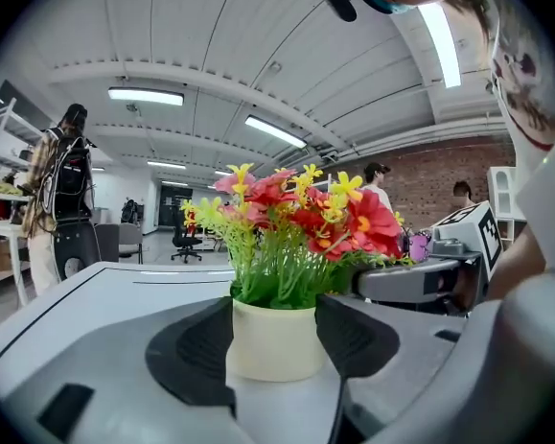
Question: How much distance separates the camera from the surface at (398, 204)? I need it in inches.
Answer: 87.7 inches.

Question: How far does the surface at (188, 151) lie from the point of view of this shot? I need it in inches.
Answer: 152.1 inches.

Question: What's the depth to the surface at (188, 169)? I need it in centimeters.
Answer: 482.6 centimeters.

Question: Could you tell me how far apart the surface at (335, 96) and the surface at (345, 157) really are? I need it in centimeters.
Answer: 146.6 centimeters.

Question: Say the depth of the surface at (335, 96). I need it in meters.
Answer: 1.778 meters.

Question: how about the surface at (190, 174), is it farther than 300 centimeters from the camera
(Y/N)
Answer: Y.

